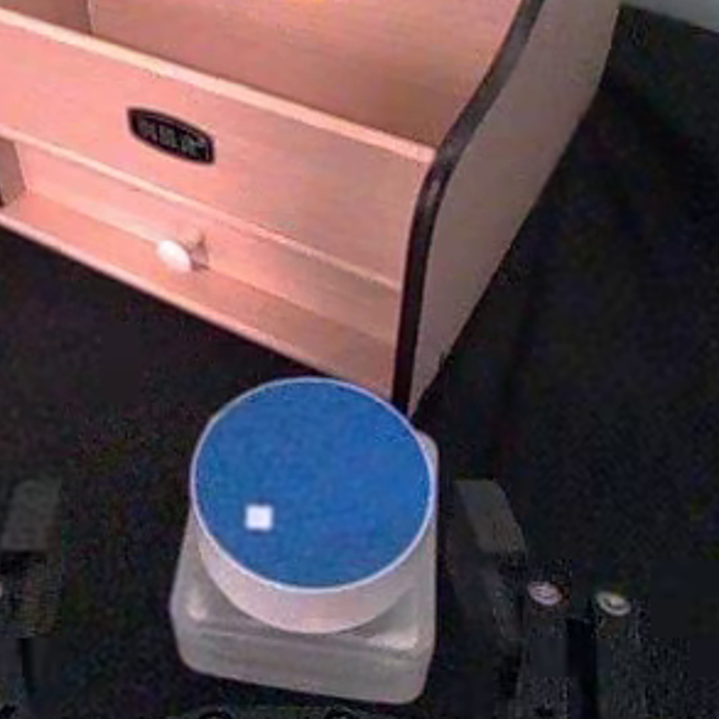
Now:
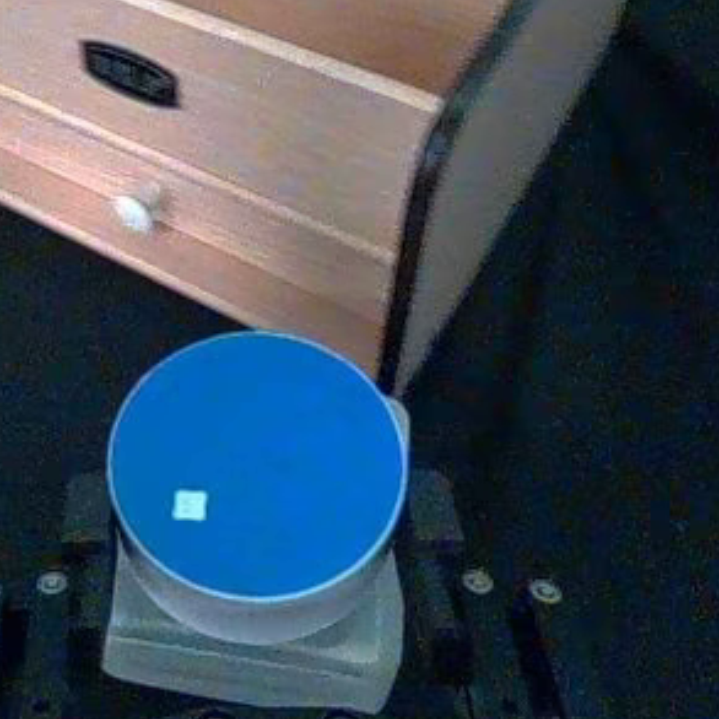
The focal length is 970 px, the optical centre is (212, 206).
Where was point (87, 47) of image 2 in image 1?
[133, 114]
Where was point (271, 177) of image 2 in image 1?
[295, 220]
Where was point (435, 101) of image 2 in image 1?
[431, 153]
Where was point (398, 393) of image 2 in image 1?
[414, 408]
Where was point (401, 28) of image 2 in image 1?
[403, 87]
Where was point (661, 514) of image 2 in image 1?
[645, 503]
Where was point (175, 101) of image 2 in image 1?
[210, 158]
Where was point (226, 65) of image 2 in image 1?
[254, 126]
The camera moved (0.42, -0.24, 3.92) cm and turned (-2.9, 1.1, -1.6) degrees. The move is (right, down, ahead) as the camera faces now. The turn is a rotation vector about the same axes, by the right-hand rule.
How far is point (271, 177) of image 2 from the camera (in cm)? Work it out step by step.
Same point in image 1: (295, 220)
Lens distortion: small
Corrected for the turn = (295, 220) rotated by (2.9, -1.1, 1.6) degrees = (277, 173)
Disparity in x = 277 - 271 = 6 px, too small to triangulate
Depth by eye: about 23.8 cm
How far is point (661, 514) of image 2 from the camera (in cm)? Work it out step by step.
Same point in image 1: (645, 503)
Lens distortion: small
Corrected for the turn = (645, 503) rotated by (2.9, -1.1, 1.6) degrees = (609, 459)
Disparity in y = 459 - 514 = -55 px
Pixels from centre = 459 - 206 = 253 px
Depth = (focal length * move down - pixels from centre * move ahead) / disparity = (970 * (-0.24) - 253 * 3.92) / (-55) = (-232.8 - 991.76) / (-55) = -1224.56 / (-55) = 22.3 cm
